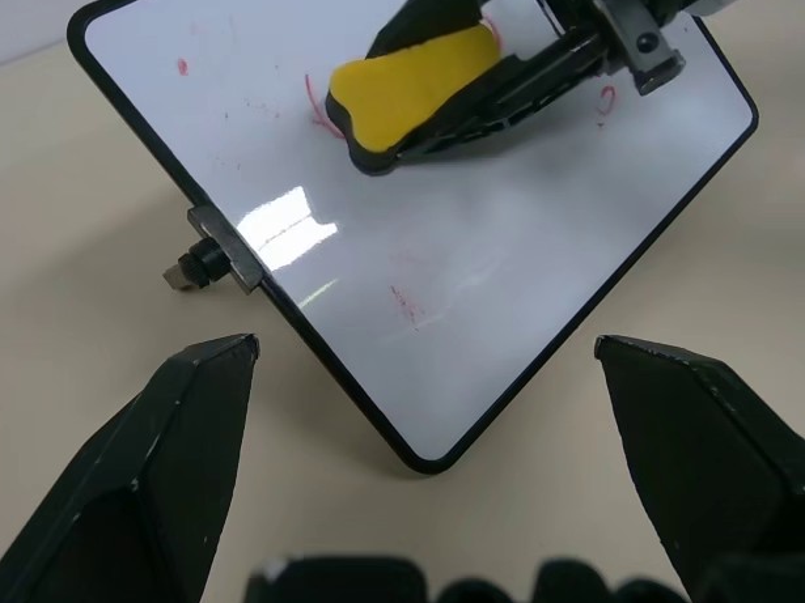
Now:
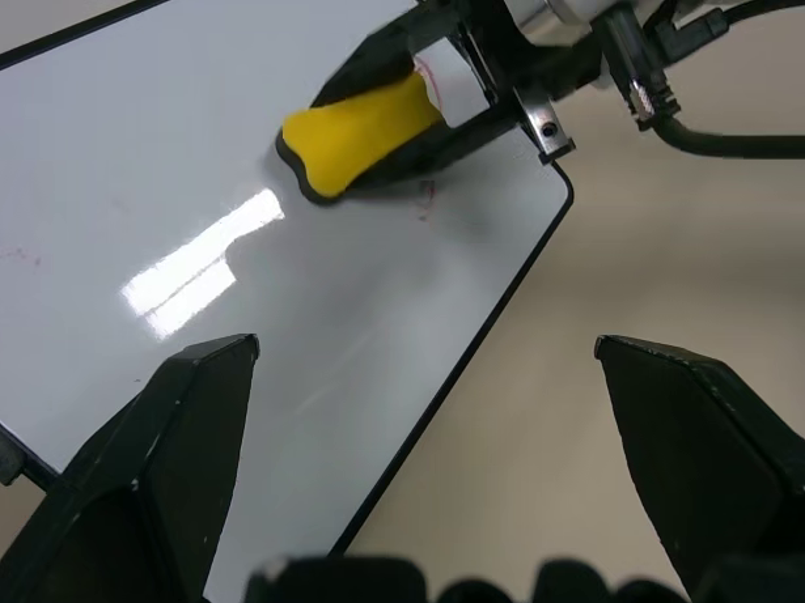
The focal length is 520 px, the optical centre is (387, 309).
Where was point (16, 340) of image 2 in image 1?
[230, 198]
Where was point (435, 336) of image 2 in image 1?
[584, 252]
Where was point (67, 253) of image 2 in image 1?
[271, 129]
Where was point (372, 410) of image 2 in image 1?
[519, 311]
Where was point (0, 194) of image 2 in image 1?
[223, 72]
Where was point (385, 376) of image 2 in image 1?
[534, 282]
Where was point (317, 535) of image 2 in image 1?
[460, 413]
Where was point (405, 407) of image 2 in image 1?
[549, 314]
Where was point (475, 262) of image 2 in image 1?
[632, 186]
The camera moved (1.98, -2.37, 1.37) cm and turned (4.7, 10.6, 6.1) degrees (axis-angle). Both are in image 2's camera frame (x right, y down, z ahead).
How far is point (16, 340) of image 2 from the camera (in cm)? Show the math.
Match in image 1: (230, 198)
Lens distortion: small
Corrected for the turn = (230, 198) rotated by (-4.7, -10.6, -6.1) degrees = (111, 259)
Shift in x = 111 - 16 = 95 px
Pixels from centre = 111 - 387 = -276 px
Depth = (focal length * move right - pixels from centre * move ahead) / shift = (520 * 1.98 - (-276) * 1.37) / 95 = (1029.6 - (-378.12)) / 95 = 1407.72 / 95 = 14.8 cm
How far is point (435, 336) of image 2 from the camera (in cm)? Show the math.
Match in image 1: (584, 252)
Lens distortion: small
Corrected for the turn = (584, 252) rotated by (-4.7, -10.6, -6.1) degrees = (475, 282)
Shift in y = 282 - 336 = -54 px
Pixels from centre = 282 - 309 = -27 px
Depth = (focal length * move down - pixels from centre * move ahead) / shift = (520 * (-2.37) - (-27) * 1.37) / (-54) = (-1232.4 - (-36.99)) / (-54) = -1195.41 / (-54) = 22.1 cm
